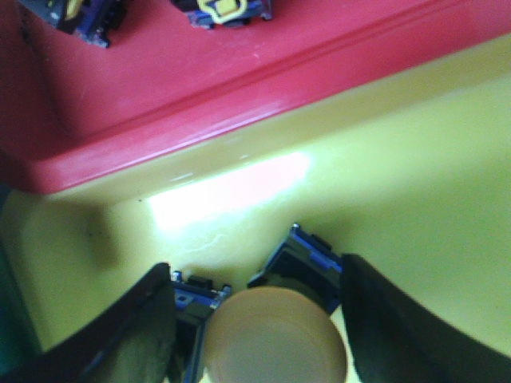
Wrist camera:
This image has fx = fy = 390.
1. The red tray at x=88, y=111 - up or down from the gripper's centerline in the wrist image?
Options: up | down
up
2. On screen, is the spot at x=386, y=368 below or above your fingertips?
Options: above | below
below
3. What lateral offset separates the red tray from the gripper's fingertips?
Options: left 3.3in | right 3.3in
left 3.3in
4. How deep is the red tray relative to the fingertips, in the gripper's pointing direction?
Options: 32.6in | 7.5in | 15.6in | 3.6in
3.6in
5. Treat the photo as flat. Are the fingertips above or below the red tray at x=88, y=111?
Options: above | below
below
